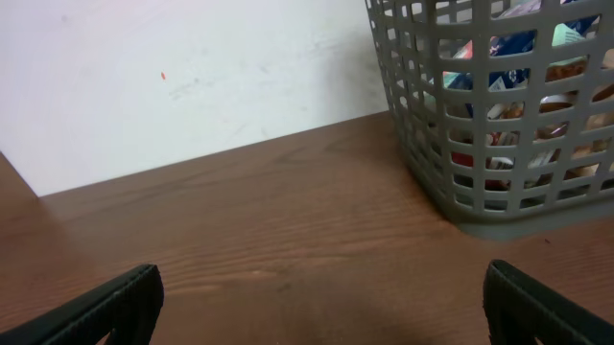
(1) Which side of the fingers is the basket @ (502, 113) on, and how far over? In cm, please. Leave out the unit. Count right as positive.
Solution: 14
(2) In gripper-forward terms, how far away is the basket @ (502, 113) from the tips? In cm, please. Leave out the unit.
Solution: 15
